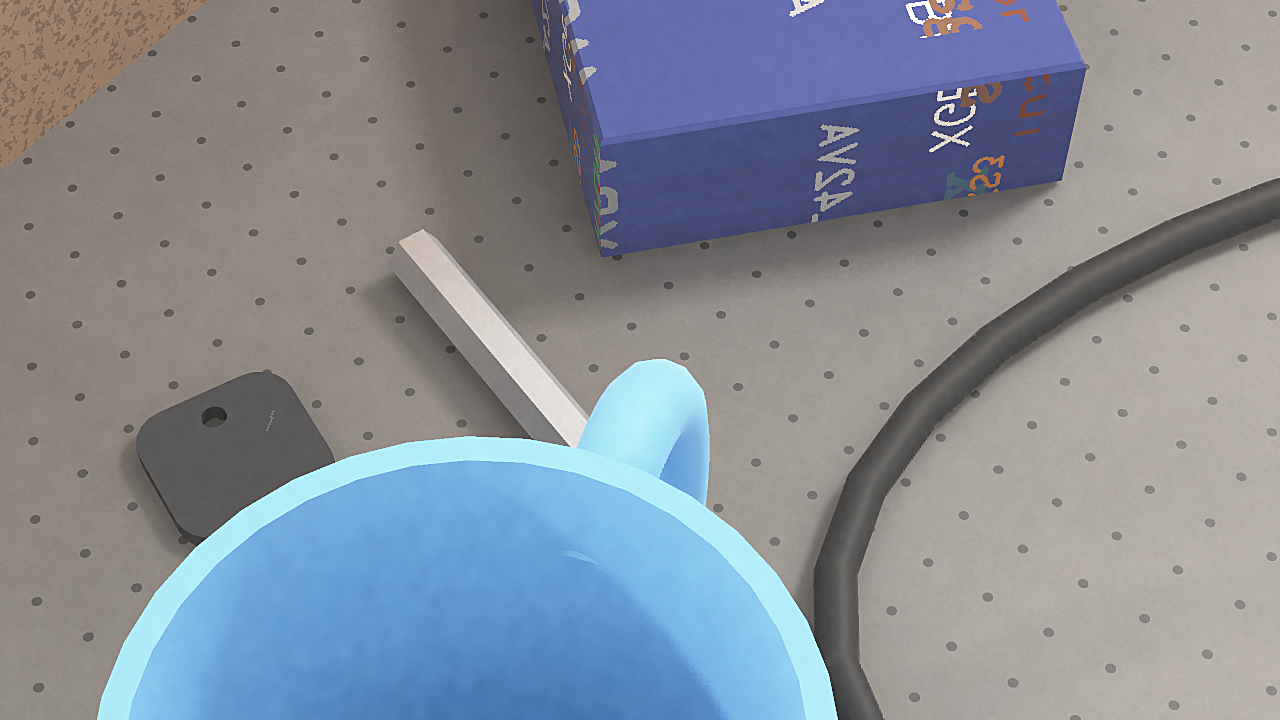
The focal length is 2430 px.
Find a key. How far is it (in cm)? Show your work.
Location: (229, 452)
Endpoints: (157, 491), (301, 404)
Apparent size = sqrt((301 - 157)^2 + (491 - 404)^2) = 168 px
True size ≈ 2.6 cm
Depth = focal length * true size / apparent size = 2430 * 2.6 / 168 = 37.6 cm
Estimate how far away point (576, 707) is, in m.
0.289
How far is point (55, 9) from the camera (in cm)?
39.7
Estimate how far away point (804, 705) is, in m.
0.233
